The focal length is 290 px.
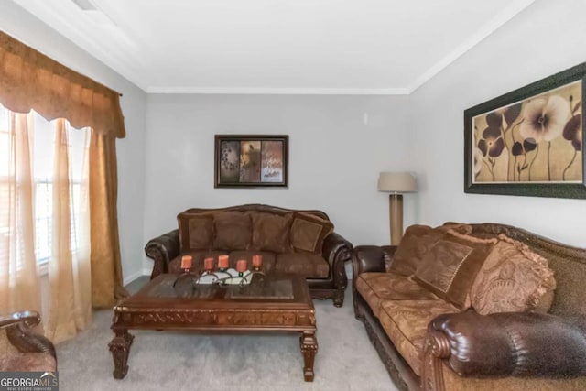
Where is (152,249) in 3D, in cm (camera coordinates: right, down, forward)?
(-148, 57, 300)

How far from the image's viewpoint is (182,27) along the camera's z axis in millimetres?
2498

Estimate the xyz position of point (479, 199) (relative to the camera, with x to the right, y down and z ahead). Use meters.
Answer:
(1.70, 0.03, 2.60)

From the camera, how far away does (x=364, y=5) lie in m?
2.17

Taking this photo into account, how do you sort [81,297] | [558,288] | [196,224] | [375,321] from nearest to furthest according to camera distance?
[558,288]
[375,321]
[81,297]
[196,224]

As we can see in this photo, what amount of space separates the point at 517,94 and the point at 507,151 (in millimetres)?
424

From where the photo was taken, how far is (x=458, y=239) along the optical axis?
2.16 m

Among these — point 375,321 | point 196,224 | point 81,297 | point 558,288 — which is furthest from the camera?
point 196,224

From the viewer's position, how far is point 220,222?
3566mm

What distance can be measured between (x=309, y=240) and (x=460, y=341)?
2.29 m

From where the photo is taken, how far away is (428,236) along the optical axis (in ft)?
8.13

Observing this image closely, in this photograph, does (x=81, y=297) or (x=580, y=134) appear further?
(x=81, y=297)

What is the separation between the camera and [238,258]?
310 cm

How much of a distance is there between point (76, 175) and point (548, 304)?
3.73m

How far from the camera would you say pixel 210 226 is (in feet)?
11.5

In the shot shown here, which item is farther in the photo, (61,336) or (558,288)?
(61,336)

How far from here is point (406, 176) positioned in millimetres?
3473

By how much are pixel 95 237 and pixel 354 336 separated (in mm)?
2683

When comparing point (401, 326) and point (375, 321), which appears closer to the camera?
point (401, 326)

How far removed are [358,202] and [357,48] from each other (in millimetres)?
1961

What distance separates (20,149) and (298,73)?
2.69 m

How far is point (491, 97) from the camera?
8.05ft

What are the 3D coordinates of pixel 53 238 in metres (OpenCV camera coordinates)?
(-2.00, 0.36, 2.38)
